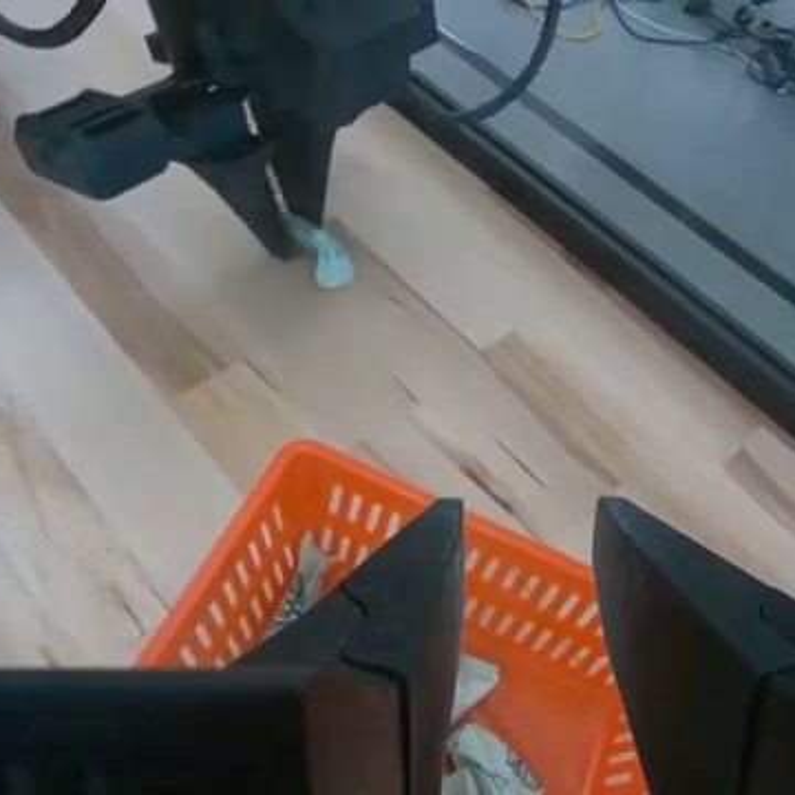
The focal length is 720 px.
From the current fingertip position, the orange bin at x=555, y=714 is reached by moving 0.022 m to the right, 0.135 m down and 0.101 m forward.
